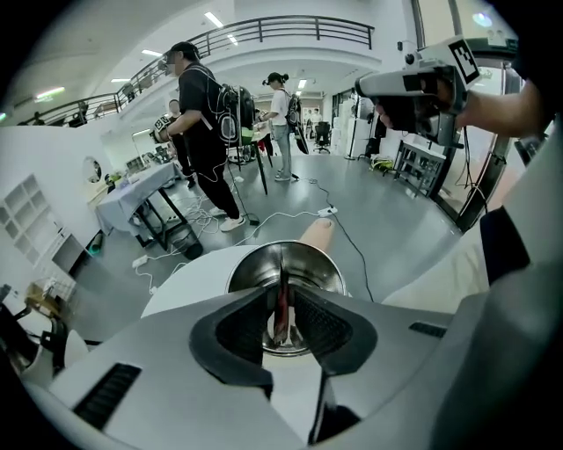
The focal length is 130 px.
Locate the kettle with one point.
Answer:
(252,267)

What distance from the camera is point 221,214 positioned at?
1.713 m

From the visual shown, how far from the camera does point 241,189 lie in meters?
2.294

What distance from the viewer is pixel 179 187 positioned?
105.78 inches

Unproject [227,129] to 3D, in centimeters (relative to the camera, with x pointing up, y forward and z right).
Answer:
(64.9, 77.2, -37.5)

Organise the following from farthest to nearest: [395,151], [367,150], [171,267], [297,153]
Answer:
[297,153]
[367,150]
[395,151]
[171,267]

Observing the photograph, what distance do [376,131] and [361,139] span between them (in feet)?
1.433

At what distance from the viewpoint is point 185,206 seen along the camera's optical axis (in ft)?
6.516

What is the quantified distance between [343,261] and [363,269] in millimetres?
196

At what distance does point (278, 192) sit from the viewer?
2079mm

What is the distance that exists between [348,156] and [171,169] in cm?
387.7

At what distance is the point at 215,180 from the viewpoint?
1006 millimetres

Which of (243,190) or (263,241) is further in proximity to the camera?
(243,190)

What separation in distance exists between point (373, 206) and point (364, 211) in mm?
226

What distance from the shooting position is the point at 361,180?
2.228m

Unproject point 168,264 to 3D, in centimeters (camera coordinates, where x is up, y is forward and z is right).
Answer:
(-44.6, 113.3, -120.6)

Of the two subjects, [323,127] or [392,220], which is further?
[323,127]

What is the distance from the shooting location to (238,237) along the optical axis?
139.9 cm
